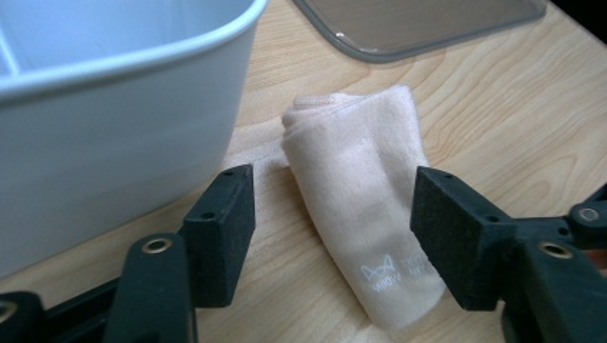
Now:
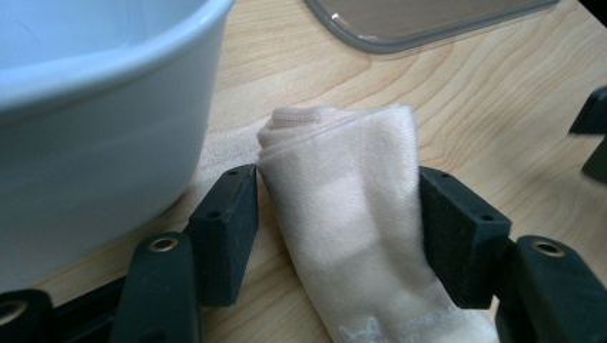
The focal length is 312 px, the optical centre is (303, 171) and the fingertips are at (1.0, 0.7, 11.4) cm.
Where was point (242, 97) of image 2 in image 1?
[261, 99]
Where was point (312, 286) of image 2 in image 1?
[333, 244]
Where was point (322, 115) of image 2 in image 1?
[337, 98]
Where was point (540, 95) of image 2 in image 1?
[529, 95]
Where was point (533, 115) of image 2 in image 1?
[523, 112]
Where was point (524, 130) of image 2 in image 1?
[514, 125]
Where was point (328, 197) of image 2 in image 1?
[349, 159]
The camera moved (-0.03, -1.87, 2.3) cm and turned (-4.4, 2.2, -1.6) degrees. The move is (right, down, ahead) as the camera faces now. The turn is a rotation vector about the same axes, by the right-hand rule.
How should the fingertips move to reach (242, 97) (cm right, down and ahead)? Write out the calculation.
Match in image 1: (261, 99)
Lens distortion: small
With the camera's turn undone = (261, 99) rotated by (4.4, -2.2, 1.6) degrees = (250, 71)
Parallax in y = 71 - 97 = -26 px
Pixels from centre = 71 - 171 = -100 px
Depth = (focal length * move down - pixels from centre * move ahead) / parallax = (312 * (-1.87) - (-100) * 2.3) / (-26) = (-583.44 - (-230)) / (-26) = -353.44 / (-26) = 13.6 cm
Right of the camera = (x - centre x) * depth / focal length = (242 - 303) * 13.6 / 312 = -2.7 cm
Down from the camera = (y - centre y) * depth / focal length = (97 - 171) * 13.6 / 312 = -3.2 cm
Offset = (right, down, depth) - fingertips = (-2.7, -3.2, 13.6) - (1.0, 0.7, 11.4) = (-3.7, -3.9, 2.2) cm
Between the fingers? no
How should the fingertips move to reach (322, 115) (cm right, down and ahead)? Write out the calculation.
Match in image 1: (337, 98)
Lens distortion: small
With the camera's turn undone = (337, 98) rotated by (4.4, -2.2, 1.6) degrees = (328, 73)
Parallax in y = 73 - 115 = -42 px
Pixels from centre = 73 - 171 = -98 px
Depth = (focal length * move down - pixels from centre * move ahead) / parallax = (312 * (-1.87) - (-98) * 2.3) / (-42) = (-583.44 - (-225.4)) / (-42) = -358.04 / (-42) = 8.5 cm
Right of the camera = (x - centre x) * depth / focal length = (322 - 303) * 8.5 / 312 = 0.5 cm
Down from the camera = (y - centre y) * depth / focal length = (115 - 171) * 8.5 / 312 = -1.5 cm
Offset = (right, down, depth) - fingertips = (0.5, -1.5, 8.5) - (1.0, 0.7, 11.4) = (-0.5, -2.2, -2.9) cm
Between the fingers? no
